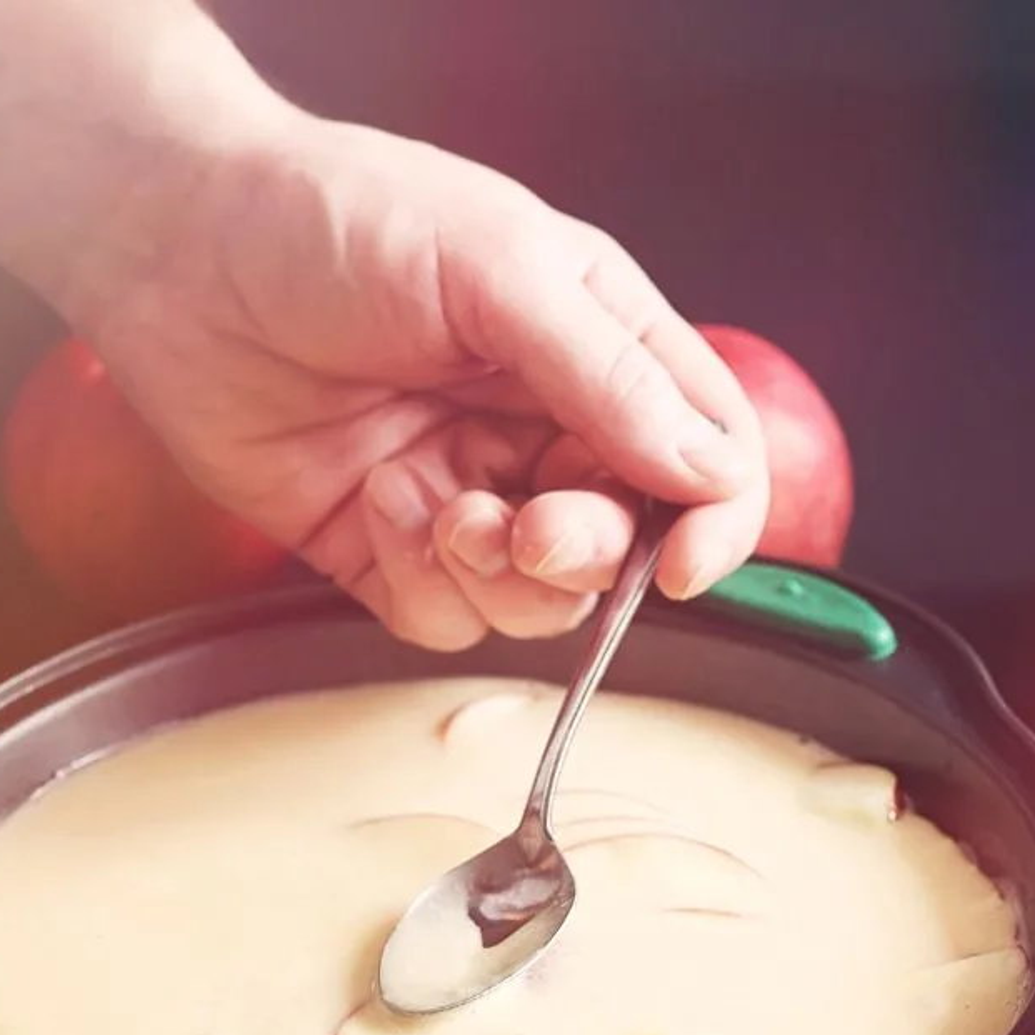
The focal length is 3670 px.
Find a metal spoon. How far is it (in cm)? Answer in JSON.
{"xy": [527, 859], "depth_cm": 71.8}
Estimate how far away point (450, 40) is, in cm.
91.5
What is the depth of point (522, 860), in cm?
71.8
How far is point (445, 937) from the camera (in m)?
0.703
